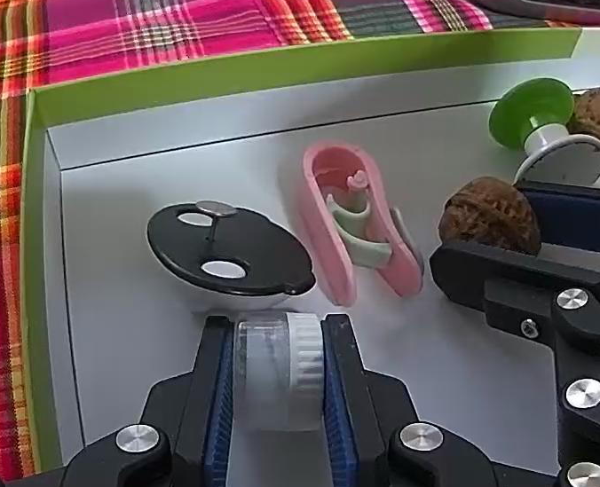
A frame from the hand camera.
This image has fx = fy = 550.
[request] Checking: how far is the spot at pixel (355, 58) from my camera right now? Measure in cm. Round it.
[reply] Measured from the camera, the spot at pixel (355, 58) is 17 cm away.
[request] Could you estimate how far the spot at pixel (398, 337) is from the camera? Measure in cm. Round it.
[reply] The camera is separated from the spot at pixel (398, 337) by 14 cm.
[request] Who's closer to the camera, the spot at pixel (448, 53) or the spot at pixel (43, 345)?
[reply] Depth-wise, of the spot at pixel (448, 53) and the spot at pixel (43, 345), the nearer is the spot at pixel (43, 345).
